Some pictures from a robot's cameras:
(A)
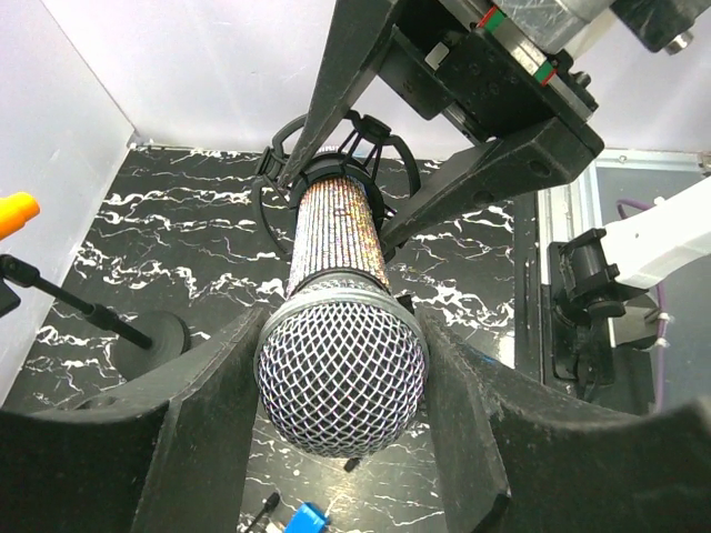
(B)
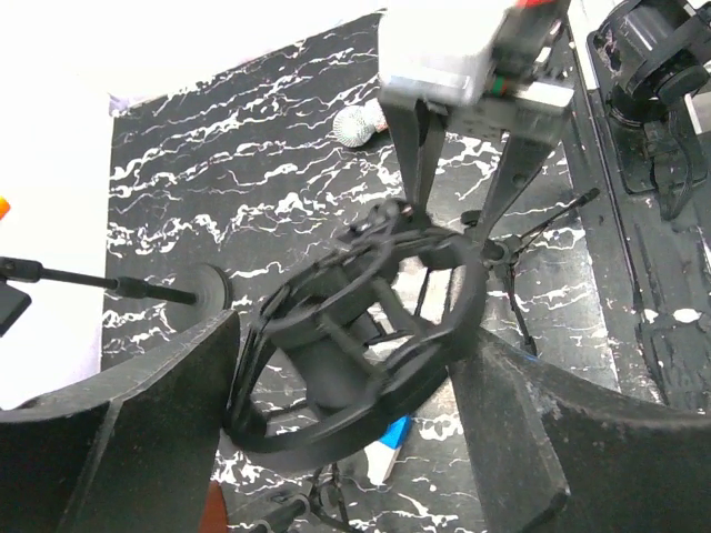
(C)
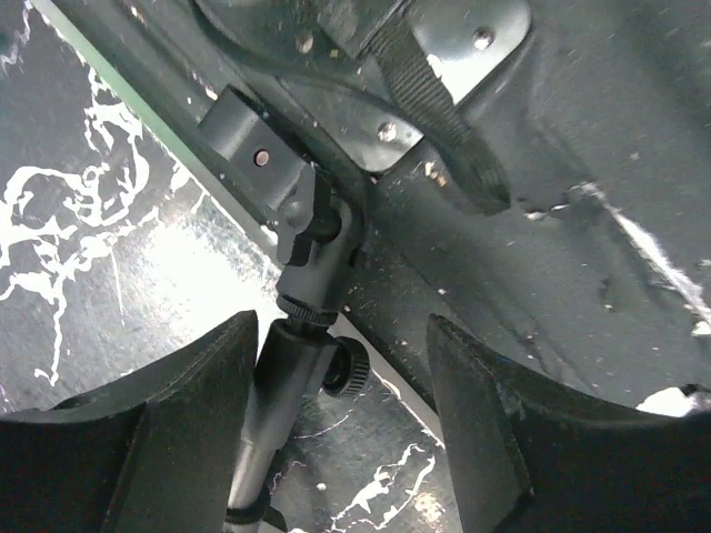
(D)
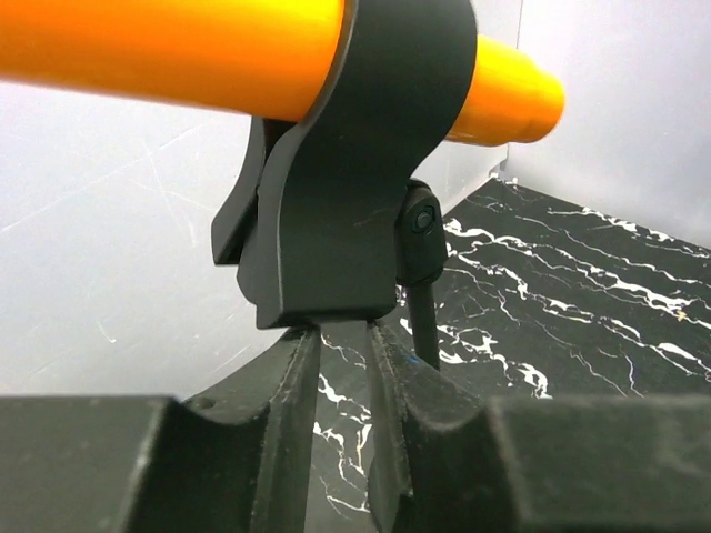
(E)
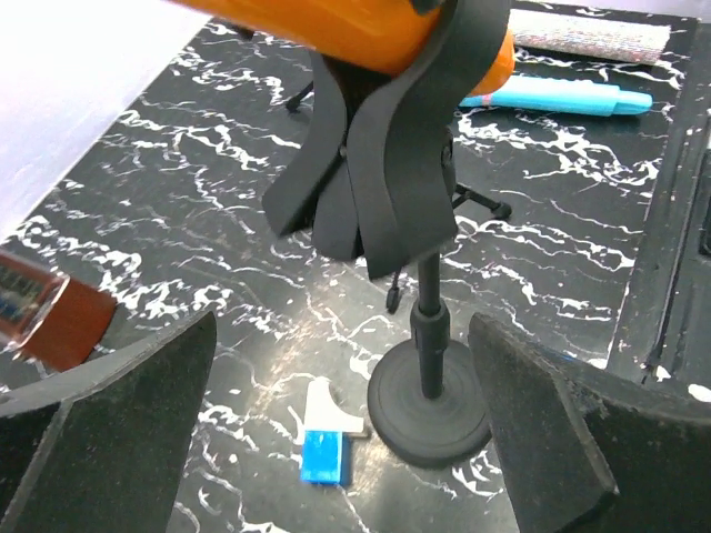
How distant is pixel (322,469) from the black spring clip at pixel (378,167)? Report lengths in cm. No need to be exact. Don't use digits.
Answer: Twenty-nine centimetres.
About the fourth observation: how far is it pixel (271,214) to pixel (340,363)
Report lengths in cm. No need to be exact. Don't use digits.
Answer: Thirty-three centimetres.
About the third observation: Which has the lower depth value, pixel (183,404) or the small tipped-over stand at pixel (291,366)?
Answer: Pixel (183,404).
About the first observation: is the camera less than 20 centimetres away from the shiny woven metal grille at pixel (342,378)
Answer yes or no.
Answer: Yes.
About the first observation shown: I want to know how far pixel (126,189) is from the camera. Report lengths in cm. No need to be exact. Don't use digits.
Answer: Seventy-eight centimetres.
